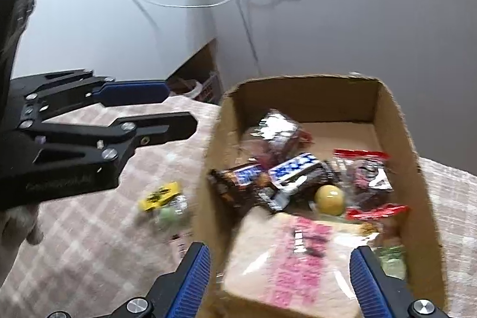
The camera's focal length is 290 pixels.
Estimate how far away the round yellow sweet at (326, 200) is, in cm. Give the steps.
Real size ≈ 2.7 cm
Endpoints: (314, 200), (344, 200)
Apparent size = 344 − 314 = 30 px
Depth = focal length × real size ÷ apparent size = 290 × 2.7 ÷ 30 = 26.1 cm
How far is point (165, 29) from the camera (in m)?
0.593
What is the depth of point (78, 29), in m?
0.389
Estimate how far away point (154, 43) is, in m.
0.579
